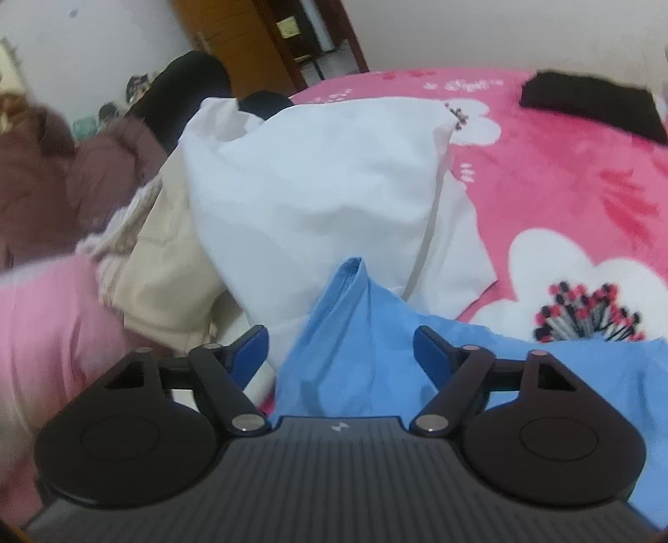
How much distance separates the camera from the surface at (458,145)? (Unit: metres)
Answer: 0.412 m
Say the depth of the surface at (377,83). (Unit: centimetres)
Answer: 74.0 cm
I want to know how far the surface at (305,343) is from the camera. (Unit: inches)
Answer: 8.2 in
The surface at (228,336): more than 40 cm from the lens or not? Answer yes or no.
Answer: No
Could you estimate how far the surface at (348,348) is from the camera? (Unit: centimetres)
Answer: 22.2 cm
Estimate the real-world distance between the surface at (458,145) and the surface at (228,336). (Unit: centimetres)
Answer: 39.5 cm
